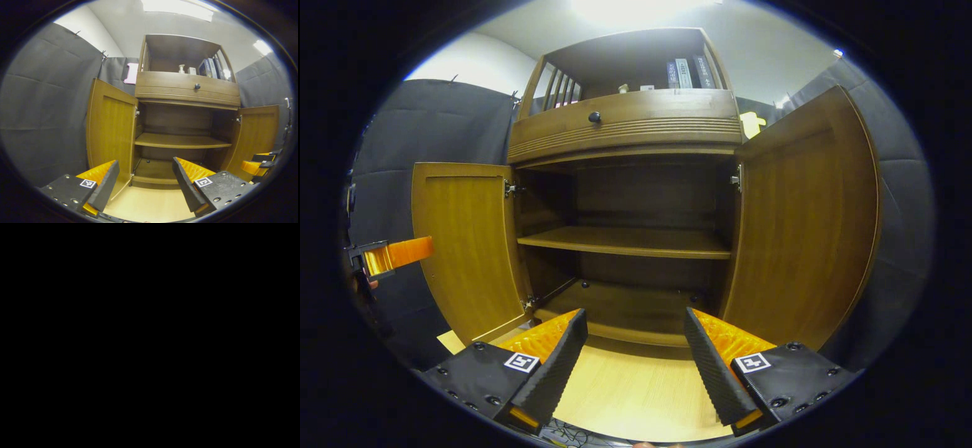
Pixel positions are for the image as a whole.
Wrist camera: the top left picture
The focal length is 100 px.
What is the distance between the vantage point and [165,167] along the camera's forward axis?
2.184 feet

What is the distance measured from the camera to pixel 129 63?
1.149m

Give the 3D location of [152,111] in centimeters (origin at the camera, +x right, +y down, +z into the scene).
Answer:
(3.5, 0.1, 83.2)

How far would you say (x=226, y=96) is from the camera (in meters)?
0.413

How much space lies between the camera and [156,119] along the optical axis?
0.825 metres

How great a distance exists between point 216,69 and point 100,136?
84.3cm

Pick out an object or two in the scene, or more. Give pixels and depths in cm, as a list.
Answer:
- wooden shoe cabinet [186, 89]: 44.0 cm
- small bottle [181, 69]: 69.9 cm

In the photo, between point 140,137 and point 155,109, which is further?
point 155,109

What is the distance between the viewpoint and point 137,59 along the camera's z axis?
1.173 m

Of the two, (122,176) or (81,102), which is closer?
(122,176)

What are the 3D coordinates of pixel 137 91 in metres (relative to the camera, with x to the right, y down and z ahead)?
(-0.055, -0.114, 0.476)

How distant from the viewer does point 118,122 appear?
31.2cm

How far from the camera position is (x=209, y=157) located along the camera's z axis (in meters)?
0.646

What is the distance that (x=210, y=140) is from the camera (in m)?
0.515

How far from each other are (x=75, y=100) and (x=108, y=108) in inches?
31.89

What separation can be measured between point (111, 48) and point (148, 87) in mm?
2204

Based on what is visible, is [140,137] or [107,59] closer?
[140,137]

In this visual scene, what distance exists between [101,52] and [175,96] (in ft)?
4.464
